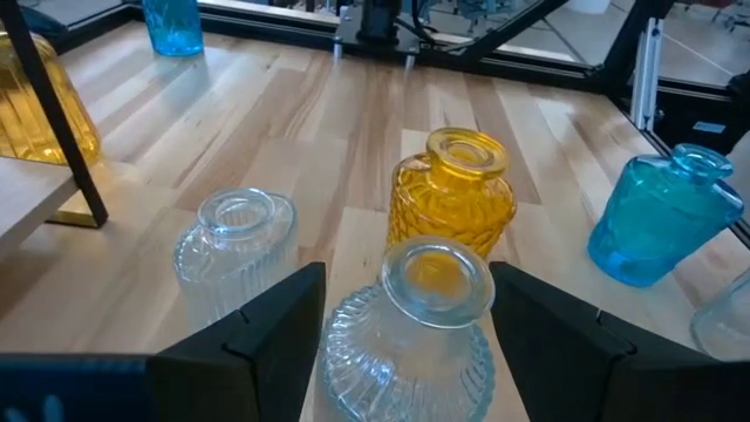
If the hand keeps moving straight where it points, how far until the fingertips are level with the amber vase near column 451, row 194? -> Around 96 mm.
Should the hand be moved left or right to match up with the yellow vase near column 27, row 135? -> Left.
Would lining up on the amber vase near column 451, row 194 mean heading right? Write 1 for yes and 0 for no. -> 1
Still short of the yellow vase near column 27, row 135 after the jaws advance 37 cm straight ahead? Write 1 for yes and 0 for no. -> 0
